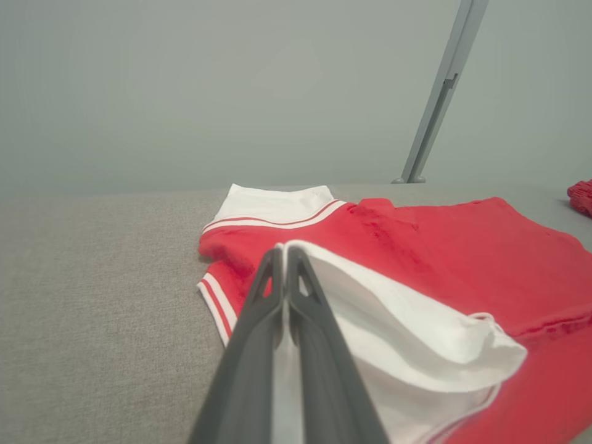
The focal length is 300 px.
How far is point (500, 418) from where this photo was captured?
153 mm

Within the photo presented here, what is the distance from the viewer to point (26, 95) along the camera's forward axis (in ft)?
1.564

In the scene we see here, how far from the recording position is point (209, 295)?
0.209 meters

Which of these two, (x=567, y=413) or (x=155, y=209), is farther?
(x=155, y=209)

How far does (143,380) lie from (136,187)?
53.4 centimetres

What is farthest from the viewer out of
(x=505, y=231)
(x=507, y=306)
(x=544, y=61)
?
(x=544, y=61)

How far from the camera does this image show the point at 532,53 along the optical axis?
28.62 inches

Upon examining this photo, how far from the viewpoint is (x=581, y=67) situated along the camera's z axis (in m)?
0.778

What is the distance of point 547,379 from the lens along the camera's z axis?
17.8 centimetres

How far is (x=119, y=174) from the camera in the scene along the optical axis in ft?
1.932

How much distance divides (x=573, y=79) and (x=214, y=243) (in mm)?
1051

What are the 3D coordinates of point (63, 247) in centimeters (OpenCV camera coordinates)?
(-19.3, 2.1, 24.2)

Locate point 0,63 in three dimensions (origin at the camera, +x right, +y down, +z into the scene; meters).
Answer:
(-0.456, -0.246, 0.444)

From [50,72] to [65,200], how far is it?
1.016ft

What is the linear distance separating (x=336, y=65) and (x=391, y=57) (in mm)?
126

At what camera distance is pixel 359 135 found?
71.0 centimetres

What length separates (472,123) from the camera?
2.607ft

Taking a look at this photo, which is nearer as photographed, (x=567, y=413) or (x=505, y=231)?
(x=567, y=413)

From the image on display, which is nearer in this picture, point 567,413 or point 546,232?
point 567,413

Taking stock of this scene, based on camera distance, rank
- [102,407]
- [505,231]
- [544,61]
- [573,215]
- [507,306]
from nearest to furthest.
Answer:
1. [102,407]
2. [507,306]
3. [505,231]
4. [573,215]
5. [544,61]

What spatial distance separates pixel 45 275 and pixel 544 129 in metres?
1.152

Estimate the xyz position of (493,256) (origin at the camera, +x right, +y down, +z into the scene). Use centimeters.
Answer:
(19.3, 3.4, 29.5)

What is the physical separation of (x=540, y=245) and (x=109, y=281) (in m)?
0.418
